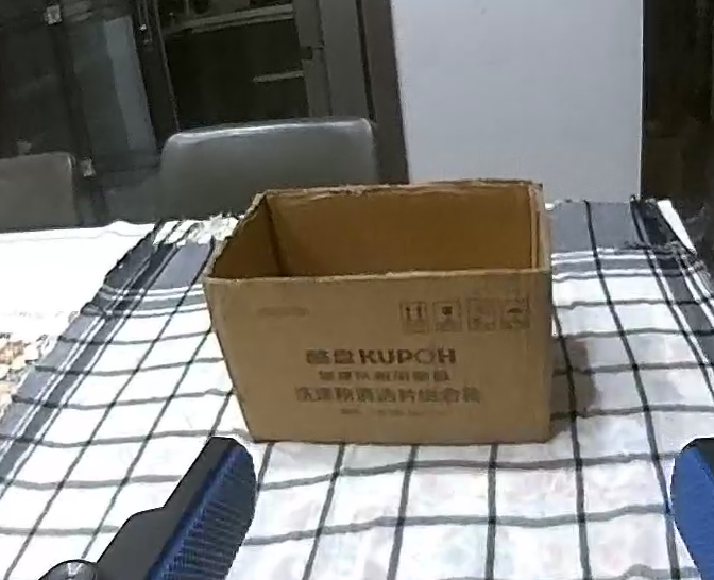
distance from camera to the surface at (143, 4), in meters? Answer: 1.660 meters
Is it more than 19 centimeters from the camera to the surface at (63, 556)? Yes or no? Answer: yes
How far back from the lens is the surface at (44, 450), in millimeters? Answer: 536 millimeters
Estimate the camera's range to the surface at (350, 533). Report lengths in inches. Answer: 16.5 inches
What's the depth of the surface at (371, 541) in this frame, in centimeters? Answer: 41.2 centimeters
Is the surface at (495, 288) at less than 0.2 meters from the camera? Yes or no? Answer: no
